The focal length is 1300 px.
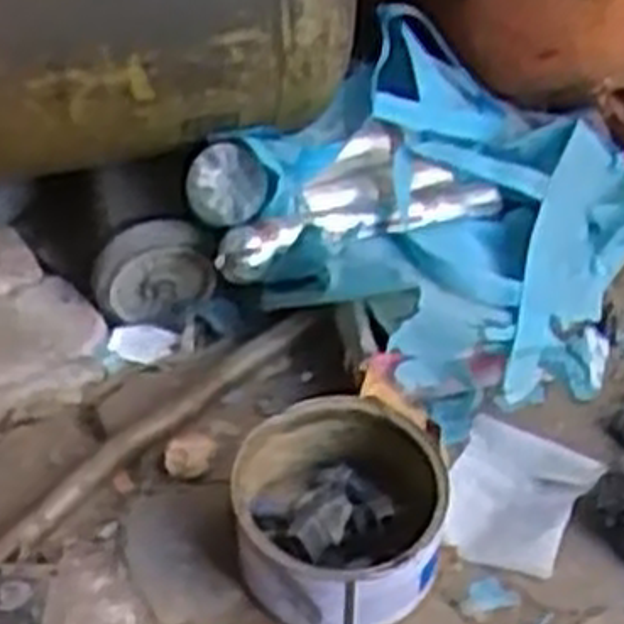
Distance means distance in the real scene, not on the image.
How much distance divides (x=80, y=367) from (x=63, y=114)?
22.1 centimetres

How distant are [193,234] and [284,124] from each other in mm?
121

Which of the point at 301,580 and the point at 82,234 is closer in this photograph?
the point at 301,580

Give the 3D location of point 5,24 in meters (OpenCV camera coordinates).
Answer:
(-0.218, -0.204, 0.948)

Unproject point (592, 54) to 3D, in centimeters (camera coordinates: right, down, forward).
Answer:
(27.5, -25.1, 128.0)

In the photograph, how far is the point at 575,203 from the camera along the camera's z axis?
1.161 metres

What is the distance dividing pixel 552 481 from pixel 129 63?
1.503 ft

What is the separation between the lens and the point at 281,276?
1089 millimetres

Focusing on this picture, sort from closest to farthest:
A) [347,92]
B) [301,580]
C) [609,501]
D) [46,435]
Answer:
[301,580]
[609,501]
[46,435]
[347,92]

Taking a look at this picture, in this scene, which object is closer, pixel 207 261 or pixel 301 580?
pixel 301 580

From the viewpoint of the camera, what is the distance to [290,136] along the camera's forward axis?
1.151 meters

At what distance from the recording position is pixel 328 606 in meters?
0.893

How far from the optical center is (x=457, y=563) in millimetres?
977

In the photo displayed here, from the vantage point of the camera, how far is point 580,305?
1.112 metres

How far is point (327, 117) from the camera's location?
3.885 ft

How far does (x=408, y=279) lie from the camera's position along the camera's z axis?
3.315 ft

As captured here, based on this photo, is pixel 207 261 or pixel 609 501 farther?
pixel 207 261

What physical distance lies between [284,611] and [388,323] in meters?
0.245

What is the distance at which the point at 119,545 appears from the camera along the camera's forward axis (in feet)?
3.259

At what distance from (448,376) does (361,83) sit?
0.332m

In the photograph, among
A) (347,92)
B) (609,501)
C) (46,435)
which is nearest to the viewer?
(609,501)

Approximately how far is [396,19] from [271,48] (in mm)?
247

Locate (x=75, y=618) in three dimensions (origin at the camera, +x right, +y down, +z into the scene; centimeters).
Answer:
(-17.4, 22.4, 94.6)
